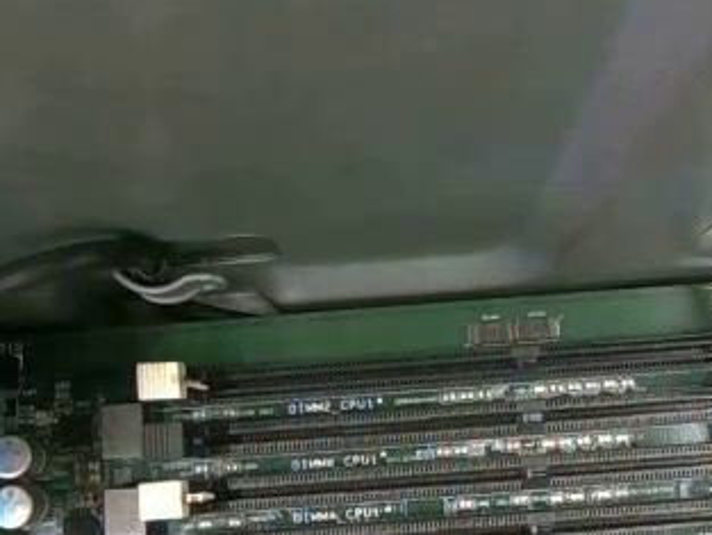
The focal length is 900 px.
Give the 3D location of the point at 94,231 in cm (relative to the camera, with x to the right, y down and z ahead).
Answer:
(-3.6, -0.5, 12.8)

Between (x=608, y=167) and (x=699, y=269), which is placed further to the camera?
(x=699, y=269)

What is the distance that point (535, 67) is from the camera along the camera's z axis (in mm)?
86

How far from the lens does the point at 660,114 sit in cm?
9.7

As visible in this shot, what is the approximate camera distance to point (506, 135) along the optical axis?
0.101m

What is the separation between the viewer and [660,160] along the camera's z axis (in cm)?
11.1

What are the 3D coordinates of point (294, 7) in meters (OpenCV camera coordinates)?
(-0.005, -0.020, 0.074)

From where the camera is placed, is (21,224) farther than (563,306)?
No

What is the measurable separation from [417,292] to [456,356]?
0.014 m

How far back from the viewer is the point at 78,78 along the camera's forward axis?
8.4cm

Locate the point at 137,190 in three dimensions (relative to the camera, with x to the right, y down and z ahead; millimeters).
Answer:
(-27, -9, 114)

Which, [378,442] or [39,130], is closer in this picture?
[39,130]

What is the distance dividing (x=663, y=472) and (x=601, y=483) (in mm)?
12

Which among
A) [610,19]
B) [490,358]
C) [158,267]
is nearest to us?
[610,19]

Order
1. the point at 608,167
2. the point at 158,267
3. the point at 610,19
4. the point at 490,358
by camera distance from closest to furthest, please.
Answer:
the point at 610,19, the point at 608,167, the point at 158,267, the point at 490,358

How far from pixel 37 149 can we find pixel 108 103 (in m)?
0.014

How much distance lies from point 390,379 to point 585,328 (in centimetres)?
3.9

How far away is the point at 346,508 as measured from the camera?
16.5 centimetres

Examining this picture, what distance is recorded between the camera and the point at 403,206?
12.5cm

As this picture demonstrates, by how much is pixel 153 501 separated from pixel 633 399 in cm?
8.9

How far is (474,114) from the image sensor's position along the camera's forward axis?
0.314ft

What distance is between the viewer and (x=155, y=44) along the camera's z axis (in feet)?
0.259

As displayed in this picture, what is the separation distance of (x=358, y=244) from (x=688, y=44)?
0.231 ft
